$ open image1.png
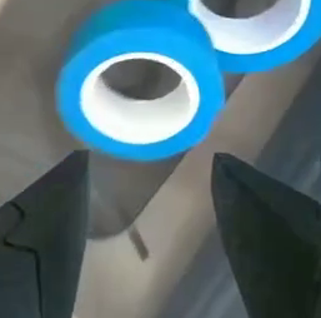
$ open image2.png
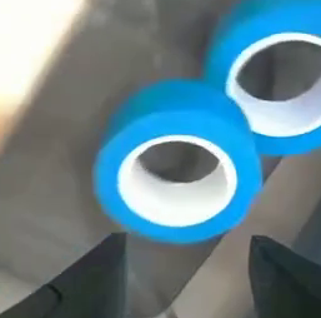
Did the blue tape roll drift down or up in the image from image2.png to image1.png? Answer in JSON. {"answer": "up"}
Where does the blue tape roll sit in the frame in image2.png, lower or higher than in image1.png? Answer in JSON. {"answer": "lower"}
